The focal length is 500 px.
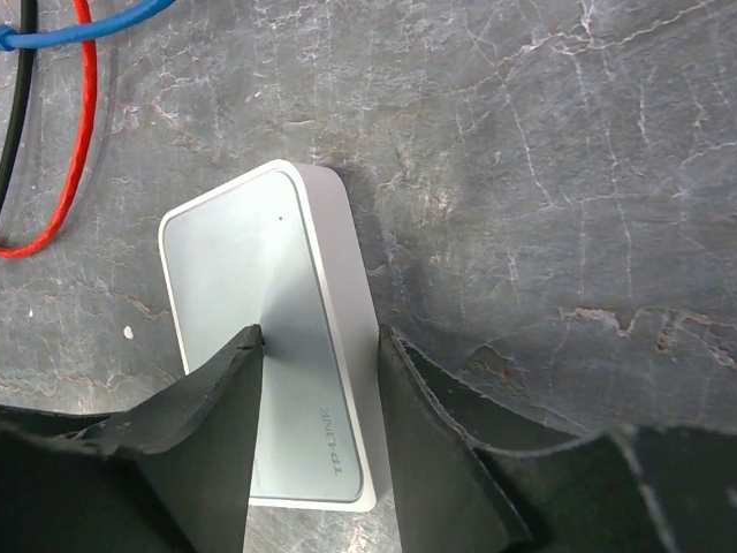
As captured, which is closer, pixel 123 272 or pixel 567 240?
pixel 567 240

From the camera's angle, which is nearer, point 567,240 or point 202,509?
point 202,509

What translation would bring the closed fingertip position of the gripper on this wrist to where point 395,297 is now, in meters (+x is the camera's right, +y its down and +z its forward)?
(0.022, -0.011, 0.004)

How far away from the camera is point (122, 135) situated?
8.50 inches

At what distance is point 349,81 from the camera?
6.08 inches

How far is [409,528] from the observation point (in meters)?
0.093

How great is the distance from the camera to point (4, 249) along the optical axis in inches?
10.95

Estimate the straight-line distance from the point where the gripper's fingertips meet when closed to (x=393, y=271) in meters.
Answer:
0.029

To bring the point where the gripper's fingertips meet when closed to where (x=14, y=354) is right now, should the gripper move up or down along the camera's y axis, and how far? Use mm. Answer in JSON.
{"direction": "down", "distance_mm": 31}

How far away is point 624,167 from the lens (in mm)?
120

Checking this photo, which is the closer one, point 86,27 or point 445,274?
point 445,274

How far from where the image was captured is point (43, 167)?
254 mm

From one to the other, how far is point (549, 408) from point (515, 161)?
0.211 feet

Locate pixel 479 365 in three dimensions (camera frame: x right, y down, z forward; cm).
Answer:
(3.0, 2.5, 14.1)

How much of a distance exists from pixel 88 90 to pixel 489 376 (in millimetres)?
204

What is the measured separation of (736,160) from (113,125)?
227 mm

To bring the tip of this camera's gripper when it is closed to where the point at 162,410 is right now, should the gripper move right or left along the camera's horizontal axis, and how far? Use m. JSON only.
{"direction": "left", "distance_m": 0.020}

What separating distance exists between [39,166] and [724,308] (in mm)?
301

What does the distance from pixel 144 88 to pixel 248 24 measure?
63mm

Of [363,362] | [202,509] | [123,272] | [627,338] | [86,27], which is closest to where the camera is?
[202,509]

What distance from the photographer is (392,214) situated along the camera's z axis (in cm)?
15.1

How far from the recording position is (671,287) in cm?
11.7

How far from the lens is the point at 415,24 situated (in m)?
0.142

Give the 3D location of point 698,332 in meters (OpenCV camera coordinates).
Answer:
(0.072, 0.012, 0.115)

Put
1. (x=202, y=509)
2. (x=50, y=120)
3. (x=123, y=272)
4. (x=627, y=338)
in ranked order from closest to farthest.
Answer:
1. (x=202, y=509)
2. (x=627, y=338)
3. (x=123, y=272)
4. (x=50, y=120)

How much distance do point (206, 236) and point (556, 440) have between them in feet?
0.403

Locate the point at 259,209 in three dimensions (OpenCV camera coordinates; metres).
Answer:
(-0.033, -0.020, 0.146)
